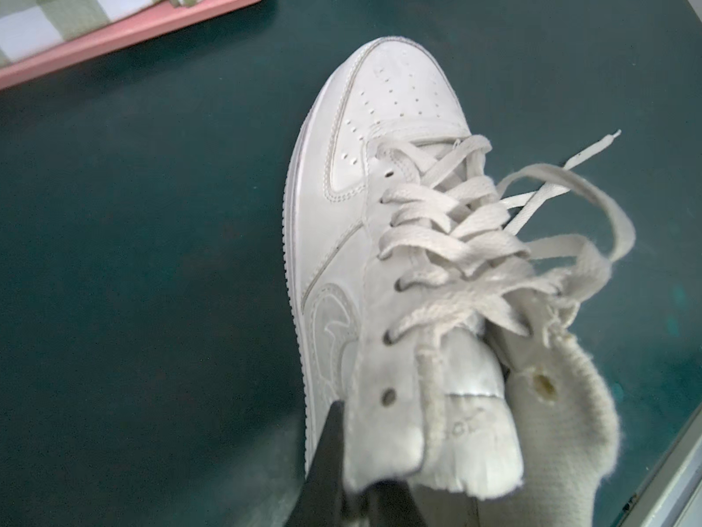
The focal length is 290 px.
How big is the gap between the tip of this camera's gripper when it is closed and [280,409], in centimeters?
6.8

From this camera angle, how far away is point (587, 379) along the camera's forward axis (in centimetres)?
7.0

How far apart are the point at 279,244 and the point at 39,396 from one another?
0.381 ft

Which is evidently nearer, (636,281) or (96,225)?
(96,225)

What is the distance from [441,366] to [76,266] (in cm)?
16.4

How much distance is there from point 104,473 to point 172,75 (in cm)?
18.5

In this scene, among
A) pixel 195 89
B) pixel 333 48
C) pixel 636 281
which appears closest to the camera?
pixel 195 89

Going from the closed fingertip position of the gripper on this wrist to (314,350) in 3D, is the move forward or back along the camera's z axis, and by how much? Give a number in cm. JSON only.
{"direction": "forward", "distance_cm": 3.2}

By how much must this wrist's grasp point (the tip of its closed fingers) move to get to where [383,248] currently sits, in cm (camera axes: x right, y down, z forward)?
(0.9, -5.3, 0.6)

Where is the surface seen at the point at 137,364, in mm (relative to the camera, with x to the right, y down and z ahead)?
(-98, 43, 138)

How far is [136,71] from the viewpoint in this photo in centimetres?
16.0

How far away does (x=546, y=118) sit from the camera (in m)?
0.240

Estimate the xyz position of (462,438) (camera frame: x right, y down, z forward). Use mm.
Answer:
(27, 39, 70)

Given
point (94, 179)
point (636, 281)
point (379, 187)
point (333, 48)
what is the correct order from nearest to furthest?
point (379, 187) < point (94, 179) < point (333, 48) < point (636, 281)

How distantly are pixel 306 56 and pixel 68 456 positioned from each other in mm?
228

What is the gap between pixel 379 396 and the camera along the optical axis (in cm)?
7.2

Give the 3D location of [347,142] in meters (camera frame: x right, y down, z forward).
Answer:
(-0.001, -0.055, 0.143)

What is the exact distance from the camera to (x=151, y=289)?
0.144 metres

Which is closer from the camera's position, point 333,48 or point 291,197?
point 291,197

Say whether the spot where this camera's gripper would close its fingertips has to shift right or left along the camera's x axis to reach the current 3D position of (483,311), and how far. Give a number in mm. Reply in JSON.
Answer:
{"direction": "right", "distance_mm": 35}

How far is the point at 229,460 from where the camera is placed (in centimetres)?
14.0

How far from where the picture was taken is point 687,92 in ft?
1.014

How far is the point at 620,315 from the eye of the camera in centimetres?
22.1

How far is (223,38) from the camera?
177 mm

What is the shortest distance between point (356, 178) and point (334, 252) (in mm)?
35

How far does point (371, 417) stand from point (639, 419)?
0.256 metres

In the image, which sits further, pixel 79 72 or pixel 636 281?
pixel 636 281
